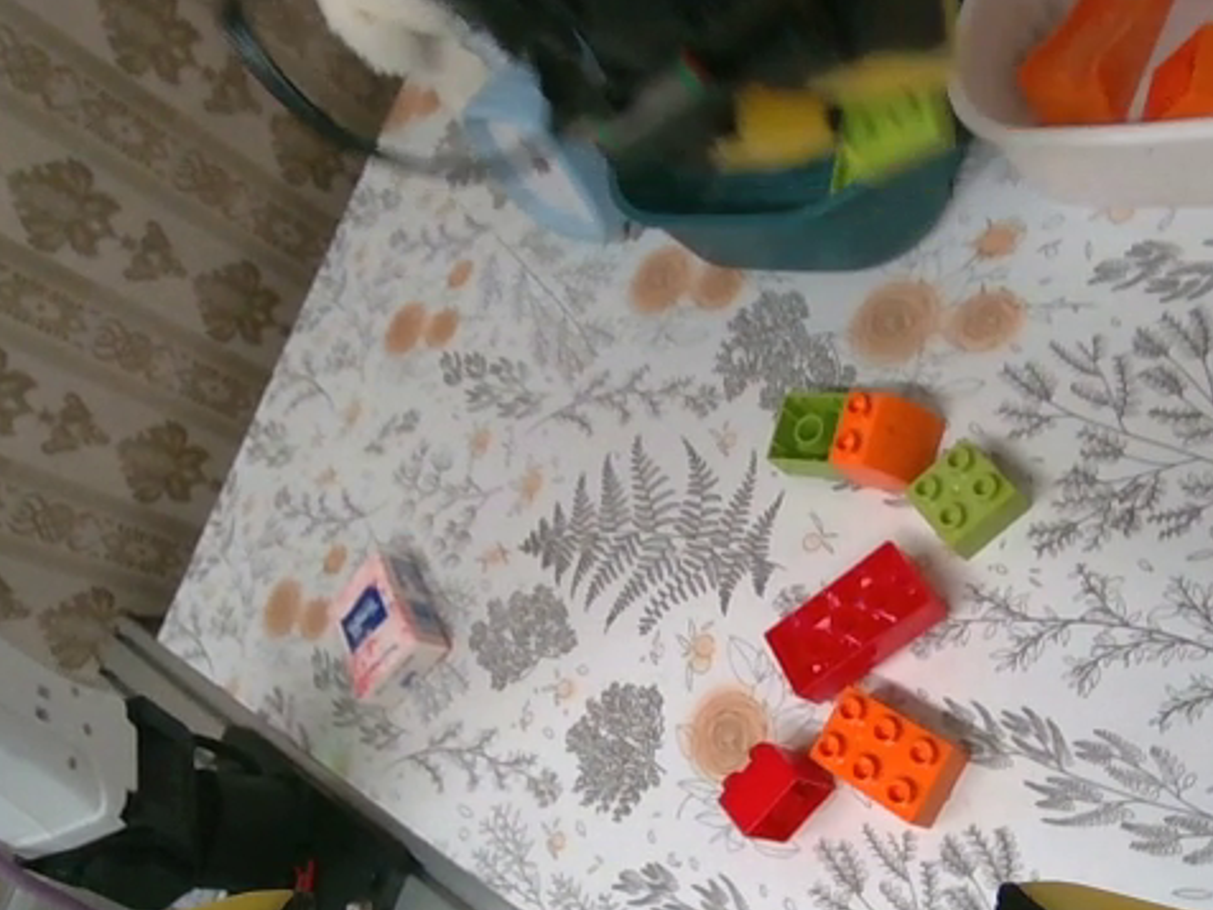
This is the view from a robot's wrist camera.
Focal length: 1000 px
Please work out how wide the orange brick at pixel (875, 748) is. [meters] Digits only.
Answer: 0.030
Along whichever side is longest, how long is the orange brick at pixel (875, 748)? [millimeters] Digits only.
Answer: 50
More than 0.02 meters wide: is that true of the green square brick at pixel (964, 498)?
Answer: yep
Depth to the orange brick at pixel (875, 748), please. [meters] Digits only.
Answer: 0.363
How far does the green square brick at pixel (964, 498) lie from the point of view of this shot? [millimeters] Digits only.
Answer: 372
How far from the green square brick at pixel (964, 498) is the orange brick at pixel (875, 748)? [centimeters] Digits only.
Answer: 9.9
